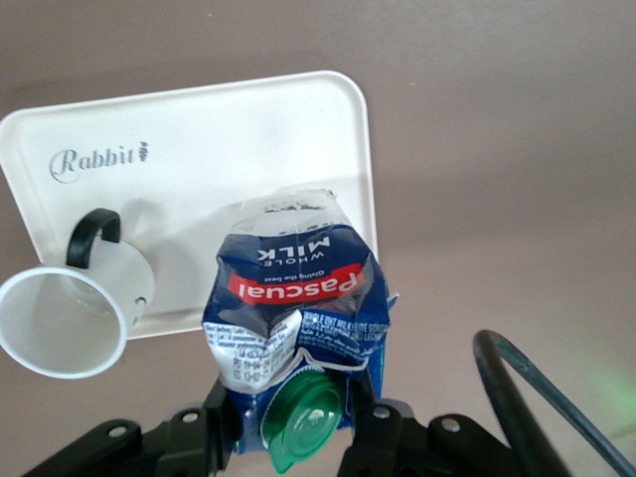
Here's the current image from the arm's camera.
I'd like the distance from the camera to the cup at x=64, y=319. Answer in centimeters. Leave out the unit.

33.1

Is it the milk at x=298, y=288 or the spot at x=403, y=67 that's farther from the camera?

spot at x=403, y=67

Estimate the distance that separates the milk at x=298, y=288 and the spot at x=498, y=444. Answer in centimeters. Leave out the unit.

7.4

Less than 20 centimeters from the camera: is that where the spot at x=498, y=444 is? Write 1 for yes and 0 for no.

1

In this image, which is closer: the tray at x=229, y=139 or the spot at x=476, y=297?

tray at x=229, y=139

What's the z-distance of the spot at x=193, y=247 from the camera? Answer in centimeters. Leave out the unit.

36.1

